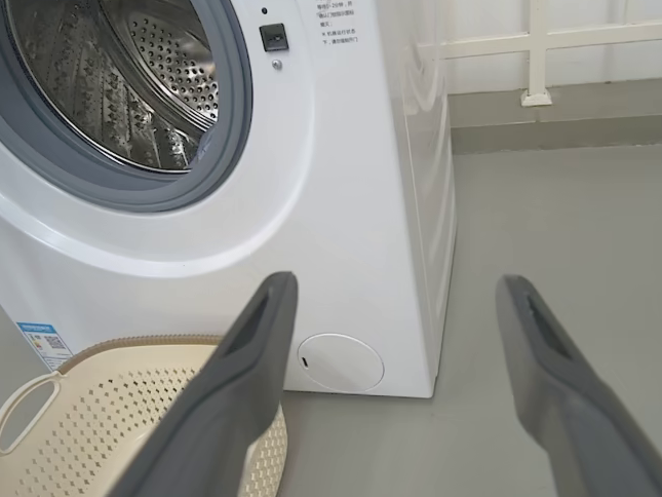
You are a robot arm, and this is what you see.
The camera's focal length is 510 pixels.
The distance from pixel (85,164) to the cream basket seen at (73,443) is 31.9 centimeters.
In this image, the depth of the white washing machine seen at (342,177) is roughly 44.3 centimeters.
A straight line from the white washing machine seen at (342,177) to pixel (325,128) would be 4.7 centimeters long.
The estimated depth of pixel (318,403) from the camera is 64.2 centimeters.
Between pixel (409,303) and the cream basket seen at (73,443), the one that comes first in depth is pixel (409,303).
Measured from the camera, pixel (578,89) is 109.6 centimeters away.
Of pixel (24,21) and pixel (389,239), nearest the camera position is pixel (389,239).
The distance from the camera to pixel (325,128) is 42.0 centimeters.
